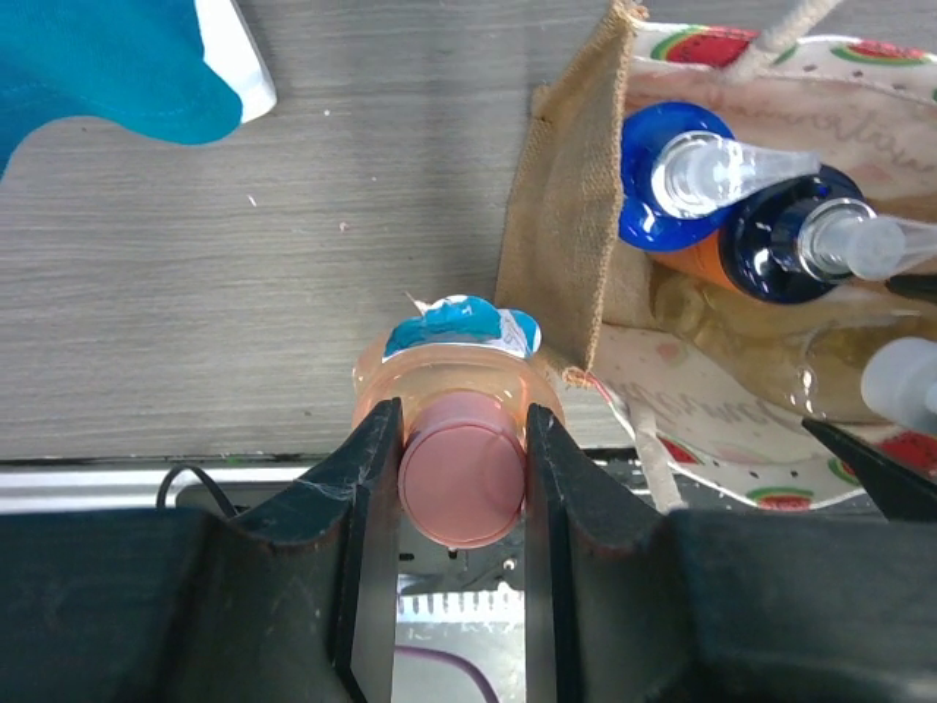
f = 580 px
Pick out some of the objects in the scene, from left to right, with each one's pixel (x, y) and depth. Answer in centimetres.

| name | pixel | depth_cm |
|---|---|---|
| blue spray bottle | [684, 170] | 17.7 |
| dark blue bottle | [792, 242] | 20.0 |
| clear bottle with yellow liquid | [810, 359] | 23.3 |
| burlap tote bag | [868, 109] | 25.1 |

